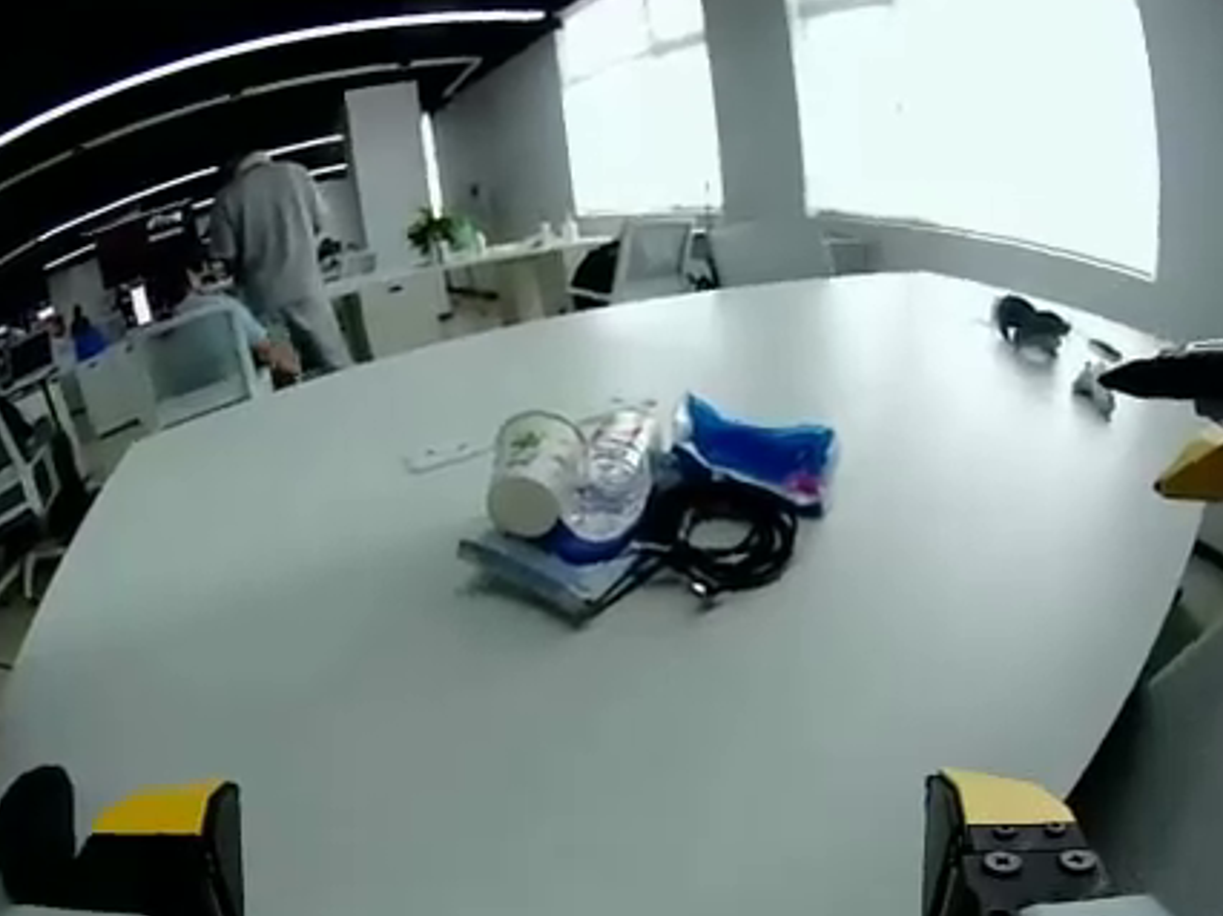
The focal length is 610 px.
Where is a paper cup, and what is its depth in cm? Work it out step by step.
Position in the image: (541, 443)
Edge pixels: (494, 464), (572, 485)
Apparent size = √((572 - 494)² + (485 - 464)²) = 81 px
Real size ≈ 5.7 cm
Distance from the camera = focal length · real size / apparent size = 610 · 5.7 / 81 = 42.9 cm
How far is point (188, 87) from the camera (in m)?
3.054
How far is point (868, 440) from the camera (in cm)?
54.6
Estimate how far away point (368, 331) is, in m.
3.011
